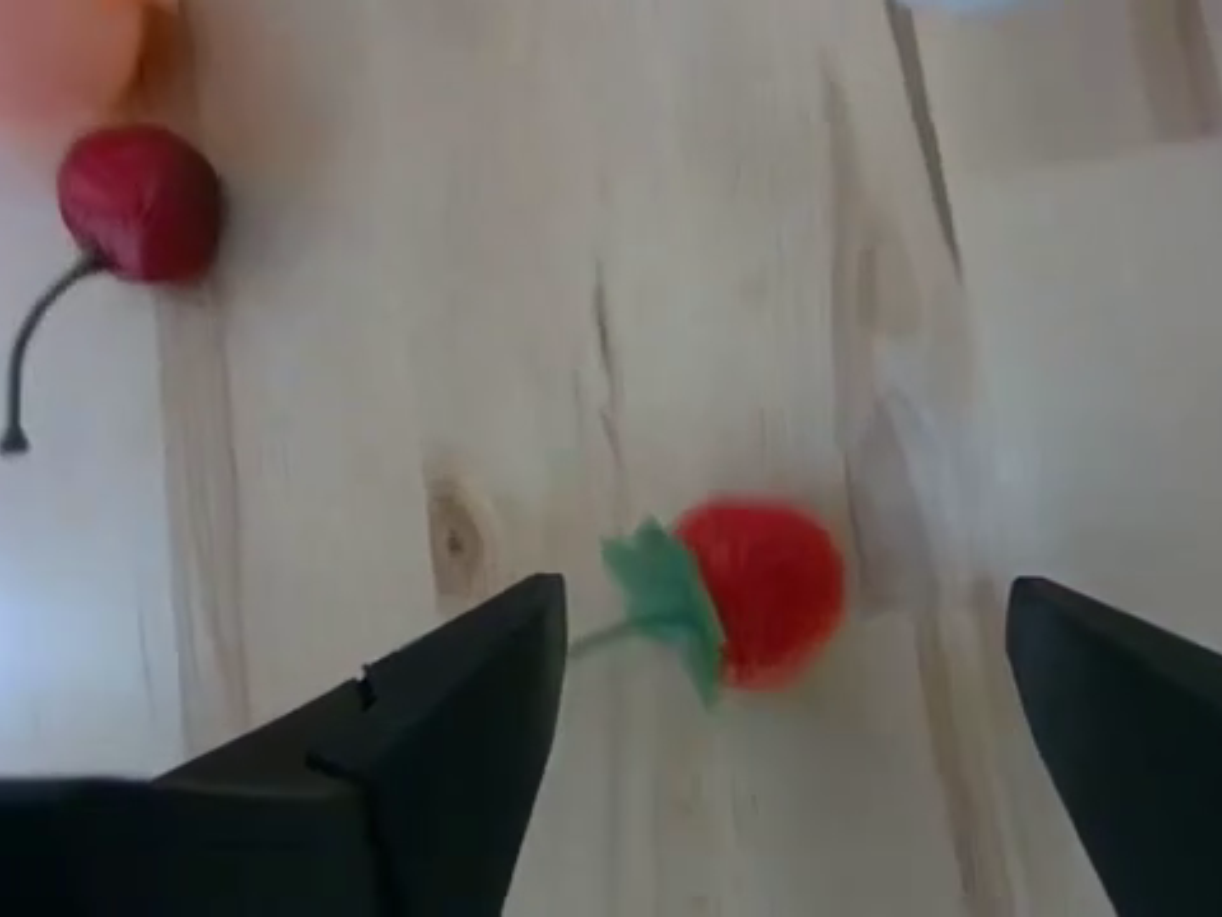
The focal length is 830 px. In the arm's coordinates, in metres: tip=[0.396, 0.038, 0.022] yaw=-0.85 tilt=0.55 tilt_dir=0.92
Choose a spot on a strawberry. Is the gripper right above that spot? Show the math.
Strawberry: pixel (754, 592)
Going straight down, the gripper lands at: (790, 611)
Error right in the image ≈ -0.004 m
Error up in the image ≈ 0.003 m
Image right, in the arm's axes = (cos(yaw), sin(yaw)) = (cos(-0.85), sin(-0.85)) = (0.660, -0.751)
Image up, in the arm's axes = (-sin(yaw), cos(yaw)) = (0.751, 0.660)
Move = error right × image right + error up × image up = -0.004 × (0.660, -0.751) + 0.003 × (0.751, 0.660) = (0.000, 0.005) m
Target = tip + move = (0.396, 0.038) + (0.000, 0.005) = (0.396, 0.043) m
Distance to move = √(0.000² + 0.005²) = 0.005 m
Lined up (within 0.02 m)? 0.005 < 0.02, so yes
